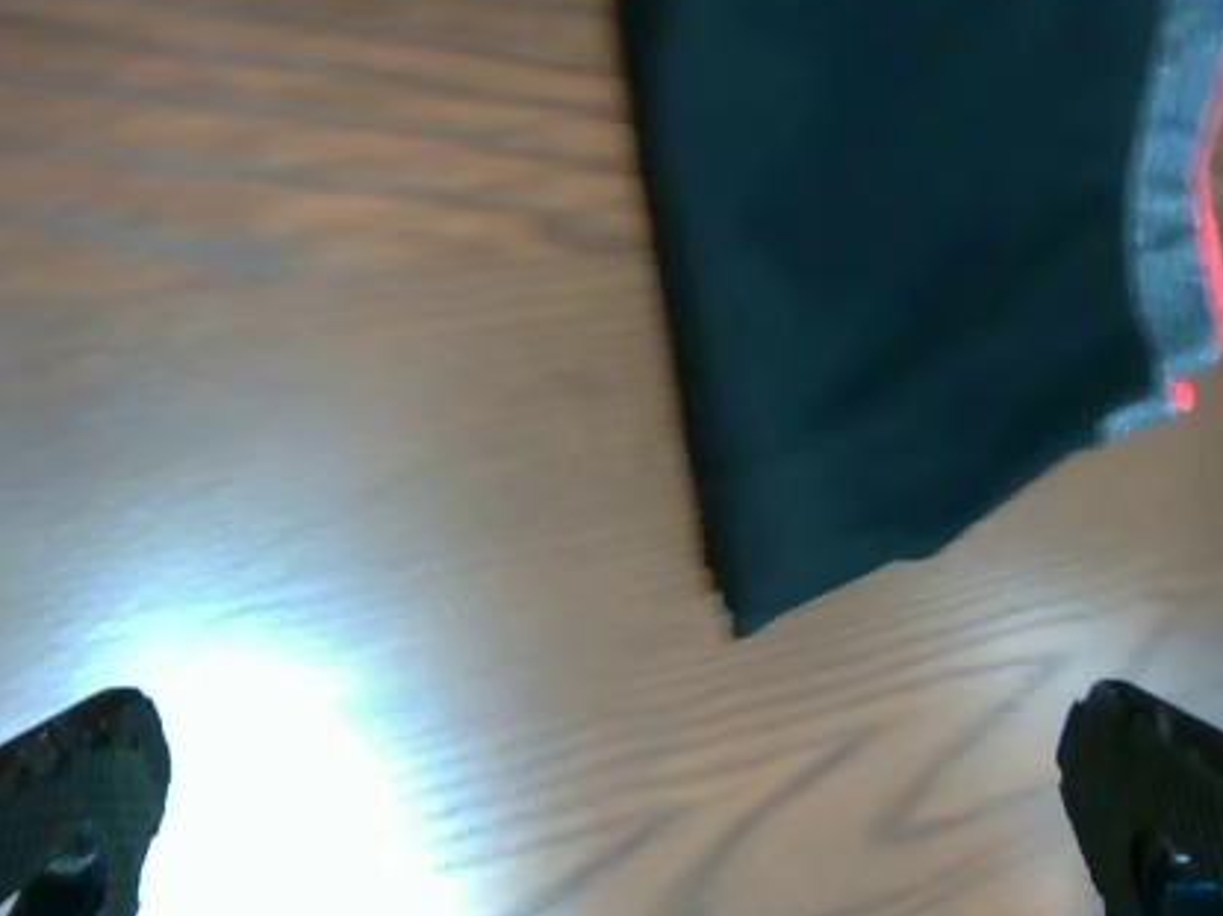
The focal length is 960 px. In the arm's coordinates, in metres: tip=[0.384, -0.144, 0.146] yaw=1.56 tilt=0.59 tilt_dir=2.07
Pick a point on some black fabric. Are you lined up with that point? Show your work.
Black fabric: pixel (888, 13)
Going straight down, the gripper lands at: (279, 432)
Gap right in the image ≈ 0.170 m
Gap up in the image ≈ 0.110 m
Image right, in the arm's axes = (cos(yaw), sin(yaw)) = (cos(1.56), sin(1.56)) = (0.011, 1.000)
Image up, in the arm's axes = (-sin(yaw), cos(yaw)) = (-1.000, 0.011)
Move = gap right * image right + gap up * image up = 0.170 * (0.011, 1.000) + 0.110 * (-1.000, 0.011) = (-0.108, 0.171) m
New position = tip + move = (0.384, -0.144) + (-0.108, 0.171) = (0.276, 0.027) m
Distance to move = sqrt((-0.108)^2 + 0.171^2) = 0.202 m
Lined up (within 0.02 m)? 0.202 >= 0.02, so no
